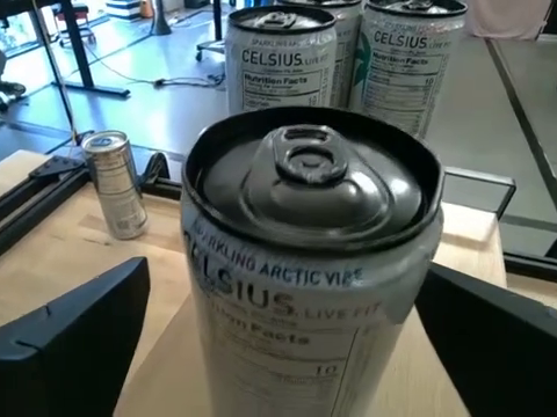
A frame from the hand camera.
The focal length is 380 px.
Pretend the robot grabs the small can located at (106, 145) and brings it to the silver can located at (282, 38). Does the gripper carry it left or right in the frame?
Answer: right
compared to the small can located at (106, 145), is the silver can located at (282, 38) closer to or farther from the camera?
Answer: closer
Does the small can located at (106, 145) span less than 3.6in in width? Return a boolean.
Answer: True
